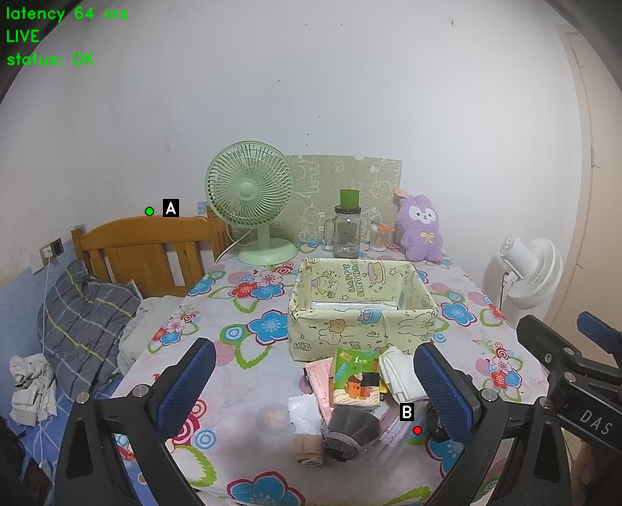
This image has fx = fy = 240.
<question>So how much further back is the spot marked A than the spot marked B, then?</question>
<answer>My estimate is 516 millimetres.</answer>
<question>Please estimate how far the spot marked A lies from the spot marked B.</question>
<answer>995 millimetres</answer>
